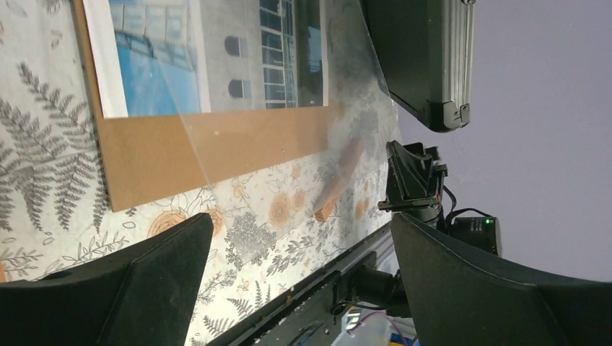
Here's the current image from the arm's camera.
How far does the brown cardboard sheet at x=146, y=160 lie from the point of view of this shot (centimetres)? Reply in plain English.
In camera coordinates, the brown cardboard sheet at x=146, y=160 has a depth of 21.7 cm.

